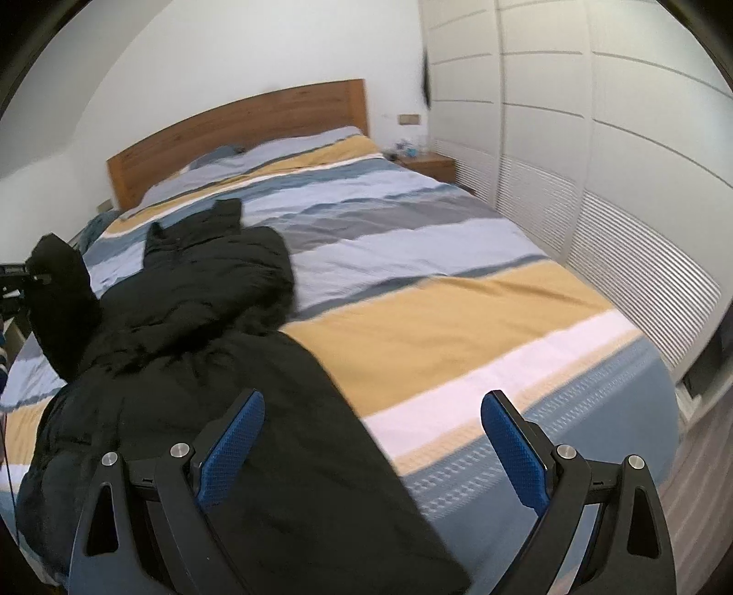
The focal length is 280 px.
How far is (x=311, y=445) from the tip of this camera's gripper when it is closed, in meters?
0.111

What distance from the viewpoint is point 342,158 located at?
132.4 cm

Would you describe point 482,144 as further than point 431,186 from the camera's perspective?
Yes

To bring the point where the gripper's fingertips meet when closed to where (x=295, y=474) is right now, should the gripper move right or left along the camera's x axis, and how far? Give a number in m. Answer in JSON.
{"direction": "left", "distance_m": 0.060}

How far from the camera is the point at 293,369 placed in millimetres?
255

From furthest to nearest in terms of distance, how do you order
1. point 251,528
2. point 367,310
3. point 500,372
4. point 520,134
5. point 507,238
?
point 520,134 → point 507,238 → point 367,310 → point 500,372 → point 251,528

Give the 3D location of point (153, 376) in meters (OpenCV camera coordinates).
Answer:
(-0.252, 0.073, 0.245)

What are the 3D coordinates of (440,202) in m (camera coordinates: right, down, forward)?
(0.183, -0.298, 0.711)

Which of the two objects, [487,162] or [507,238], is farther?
[487,162]

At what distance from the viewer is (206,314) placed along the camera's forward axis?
307mm

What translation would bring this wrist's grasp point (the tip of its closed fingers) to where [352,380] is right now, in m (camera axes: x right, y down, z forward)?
(-0.024, 0.041, 0.185)

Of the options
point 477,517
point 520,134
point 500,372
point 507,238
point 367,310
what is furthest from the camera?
point 520,134

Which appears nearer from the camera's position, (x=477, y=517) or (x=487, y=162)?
(x=477, y=517)

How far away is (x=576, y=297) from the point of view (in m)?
0.389

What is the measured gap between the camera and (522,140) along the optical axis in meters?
1.055

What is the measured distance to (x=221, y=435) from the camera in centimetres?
7.5

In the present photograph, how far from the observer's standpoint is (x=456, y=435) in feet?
0.831

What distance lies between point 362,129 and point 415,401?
6.198 ft

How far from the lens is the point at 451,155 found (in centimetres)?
167.4

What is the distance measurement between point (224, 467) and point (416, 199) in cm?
77.6

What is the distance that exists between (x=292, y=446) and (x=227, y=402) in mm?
87

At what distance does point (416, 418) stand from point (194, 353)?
275 mm

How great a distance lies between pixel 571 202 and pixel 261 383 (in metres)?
1.298

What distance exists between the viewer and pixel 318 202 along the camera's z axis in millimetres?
787

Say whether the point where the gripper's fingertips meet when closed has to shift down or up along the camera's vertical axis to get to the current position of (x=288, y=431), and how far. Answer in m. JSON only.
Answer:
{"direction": "down", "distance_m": 0.063}

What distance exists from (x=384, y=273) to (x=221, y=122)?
1.736 meters

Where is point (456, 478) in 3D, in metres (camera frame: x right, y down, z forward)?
(0.076, 0.153, 0.220)
